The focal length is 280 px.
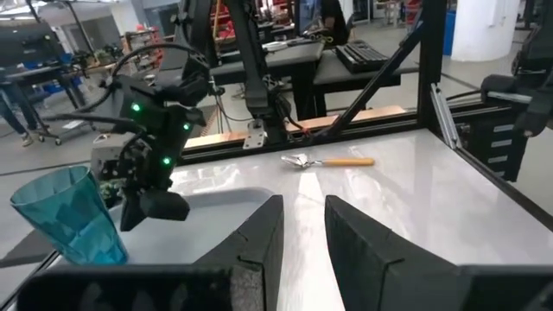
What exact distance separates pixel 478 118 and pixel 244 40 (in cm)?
56.7

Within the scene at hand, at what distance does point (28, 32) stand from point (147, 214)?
4313mm

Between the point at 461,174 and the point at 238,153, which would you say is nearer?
the point at 461,174

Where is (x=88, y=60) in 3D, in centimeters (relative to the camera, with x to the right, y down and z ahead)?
(-259.4, -132.9, 377.5)

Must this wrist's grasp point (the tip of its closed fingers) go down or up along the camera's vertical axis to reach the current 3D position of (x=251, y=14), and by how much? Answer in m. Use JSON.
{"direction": "up", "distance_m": 0.307}

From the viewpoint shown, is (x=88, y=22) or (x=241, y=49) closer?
(x=241, y=49)

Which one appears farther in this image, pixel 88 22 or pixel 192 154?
pixel 88 22

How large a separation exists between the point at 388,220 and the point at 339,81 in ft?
2.170

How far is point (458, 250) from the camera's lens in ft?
1.190

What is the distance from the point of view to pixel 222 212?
0.498 meters

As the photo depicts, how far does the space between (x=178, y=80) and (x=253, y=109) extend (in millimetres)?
254

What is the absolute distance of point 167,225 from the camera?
493mm

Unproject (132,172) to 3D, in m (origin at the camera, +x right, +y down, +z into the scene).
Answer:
(-0.210, 0.020, 0.400)

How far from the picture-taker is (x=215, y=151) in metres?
0.695

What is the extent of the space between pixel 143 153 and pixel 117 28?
4.899 meters

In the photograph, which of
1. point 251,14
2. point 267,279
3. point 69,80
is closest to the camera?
point 267,279

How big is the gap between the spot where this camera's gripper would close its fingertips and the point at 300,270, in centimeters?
30.1

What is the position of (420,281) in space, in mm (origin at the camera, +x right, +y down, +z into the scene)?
(24, 21, 47)

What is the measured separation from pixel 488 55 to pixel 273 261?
14.859 ft

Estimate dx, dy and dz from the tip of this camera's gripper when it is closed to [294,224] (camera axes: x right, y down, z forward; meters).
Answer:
(0.015, 0.087, 0.344)

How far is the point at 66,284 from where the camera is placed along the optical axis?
0.116 feet

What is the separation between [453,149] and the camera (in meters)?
0.575

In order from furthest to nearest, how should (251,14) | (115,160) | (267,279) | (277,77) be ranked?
(277,77) → (251,14) → (115,160) → (267,279)

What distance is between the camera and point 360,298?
0.238 ft

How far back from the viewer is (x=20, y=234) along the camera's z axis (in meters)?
1.846

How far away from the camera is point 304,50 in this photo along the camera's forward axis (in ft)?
3.620

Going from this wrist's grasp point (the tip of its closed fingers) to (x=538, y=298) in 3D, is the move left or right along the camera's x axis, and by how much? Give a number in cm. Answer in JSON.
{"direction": "right", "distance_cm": 2.4}
